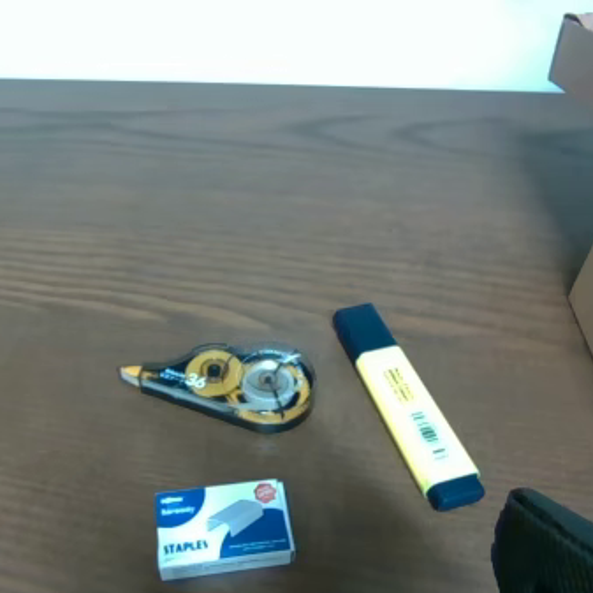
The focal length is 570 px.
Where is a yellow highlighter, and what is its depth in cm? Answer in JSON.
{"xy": [444, 472], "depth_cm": 23.9}
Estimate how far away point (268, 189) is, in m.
0.43
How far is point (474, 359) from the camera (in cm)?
30.2
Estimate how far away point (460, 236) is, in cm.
38.0
